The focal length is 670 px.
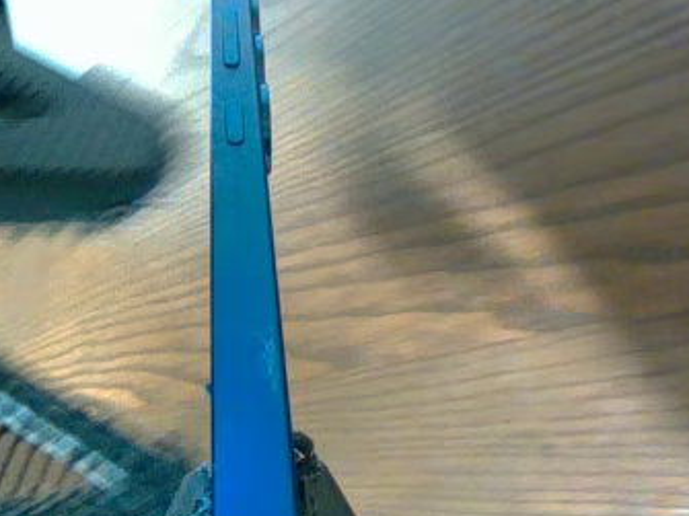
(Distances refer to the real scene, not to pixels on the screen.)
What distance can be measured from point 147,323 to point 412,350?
0.21 meters

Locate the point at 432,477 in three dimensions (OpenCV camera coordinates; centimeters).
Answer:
(3.0, 7.6, 23.4)

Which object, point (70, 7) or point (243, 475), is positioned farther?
point (70, 7)

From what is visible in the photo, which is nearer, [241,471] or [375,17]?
[241,471]

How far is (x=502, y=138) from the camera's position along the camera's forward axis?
25.6 centimetres

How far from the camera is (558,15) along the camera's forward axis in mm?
255

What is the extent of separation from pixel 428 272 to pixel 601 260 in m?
0.07

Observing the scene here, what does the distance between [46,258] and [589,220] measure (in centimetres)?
49.5

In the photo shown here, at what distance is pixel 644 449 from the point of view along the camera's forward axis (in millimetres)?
192

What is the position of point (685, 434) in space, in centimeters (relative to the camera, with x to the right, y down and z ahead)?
(8.7, 4.6, 18.6)

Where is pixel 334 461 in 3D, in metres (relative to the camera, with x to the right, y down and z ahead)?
(-0.005, 0.082, 0.267)

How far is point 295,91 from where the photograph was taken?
36.2cm

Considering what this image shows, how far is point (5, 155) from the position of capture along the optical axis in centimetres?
6.3

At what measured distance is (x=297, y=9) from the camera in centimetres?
38.3

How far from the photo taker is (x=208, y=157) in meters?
0.41

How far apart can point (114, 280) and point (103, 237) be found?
0.05m

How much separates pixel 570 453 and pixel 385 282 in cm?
9.8

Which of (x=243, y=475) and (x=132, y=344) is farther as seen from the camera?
(x=132, y=344)

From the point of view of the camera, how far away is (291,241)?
0.33m

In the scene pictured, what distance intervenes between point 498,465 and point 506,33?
160mm

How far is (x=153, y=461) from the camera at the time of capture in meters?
0.14

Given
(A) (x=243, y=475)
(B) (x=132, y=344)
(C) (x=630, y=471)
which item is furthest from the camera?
(B) (x=132, y=344)

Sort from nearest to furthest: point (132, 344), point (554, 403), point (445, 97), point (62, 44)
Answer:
1. point (554, 403)
2. point (445, 97)
3. point (132, 344)
4. point (62, 44)
